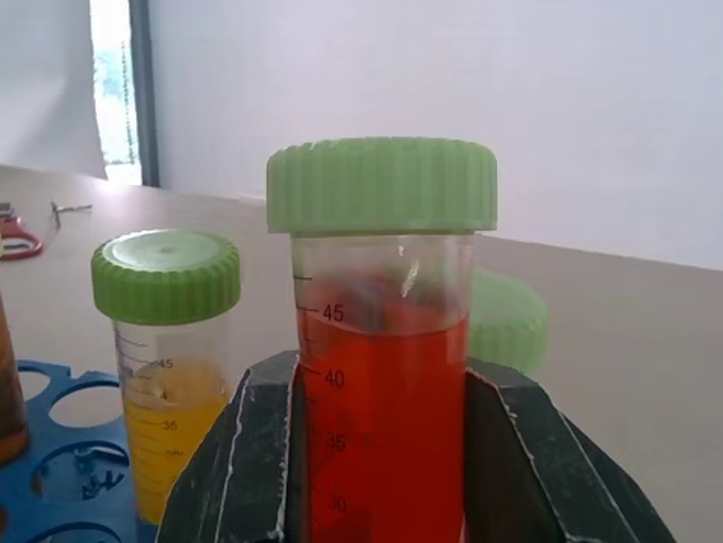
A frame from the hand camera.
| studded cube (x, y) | No studded cube in view |
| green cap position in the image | column 382, row 188 |
